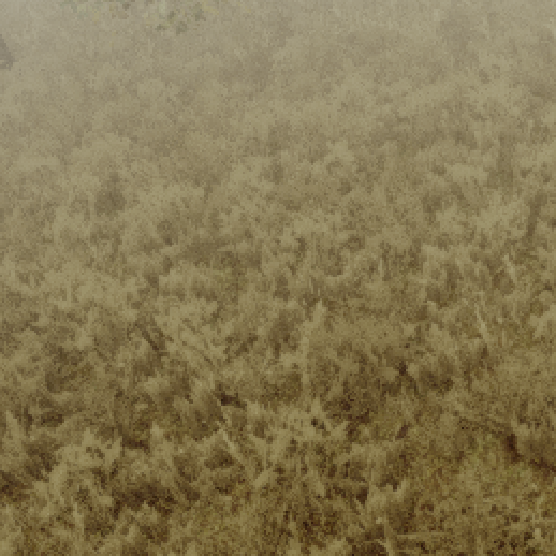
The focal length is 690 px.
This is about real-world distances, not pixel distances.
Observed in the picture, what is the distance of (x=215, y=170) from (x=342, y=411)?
3191mm

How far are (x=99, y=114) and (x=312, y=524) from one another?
6.06 metres

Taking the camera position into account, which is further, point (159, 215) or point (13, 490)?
point (159, 215)

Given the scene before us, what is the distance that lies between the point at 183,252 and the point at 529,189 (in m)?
3.18

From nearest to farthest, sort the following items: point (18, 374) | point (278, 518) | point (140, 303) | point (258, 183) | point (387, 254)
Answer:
point (278, 518)
point (18, 374)
point (387, 254)
point (140, 303)
point (258, 183)

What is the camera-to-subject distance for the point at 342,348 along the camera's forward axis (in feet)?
16.3

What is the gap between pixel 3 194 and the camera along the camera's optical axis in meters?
7.90

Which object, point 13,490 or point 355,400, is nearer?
point 355,400

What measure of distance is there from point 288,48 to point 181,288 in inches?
182

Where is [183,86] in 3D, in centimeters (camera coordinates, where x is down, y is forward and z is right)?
(-282, 1006, -138)

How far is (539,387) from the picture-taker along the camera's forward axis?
4.09 meters

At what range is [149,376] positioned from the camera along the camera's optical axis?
5.24 m

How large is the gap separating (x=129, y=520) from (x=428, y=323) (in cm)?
229

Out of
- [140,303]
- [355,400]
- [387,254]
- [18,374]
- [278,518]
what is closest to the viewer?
[278,518]

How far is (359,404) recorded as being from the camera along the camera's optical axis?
478 centimetres

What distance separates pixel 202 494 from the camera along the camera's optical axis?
466cm

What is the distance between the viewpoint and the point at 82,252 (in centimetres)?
685

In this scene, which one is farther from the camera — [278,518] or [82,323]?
[82,323]

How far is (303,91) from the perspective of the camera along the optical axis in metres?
8.54

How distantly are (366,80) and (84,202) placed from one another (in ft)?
11.1

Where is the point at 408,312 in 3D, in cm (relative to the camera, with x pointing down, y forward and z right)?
(24, 522, 99)

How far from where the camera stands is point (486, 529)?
3.81 meters

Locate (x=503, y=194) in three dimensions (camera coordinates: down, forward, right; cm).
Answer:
(-78, 633, 215)
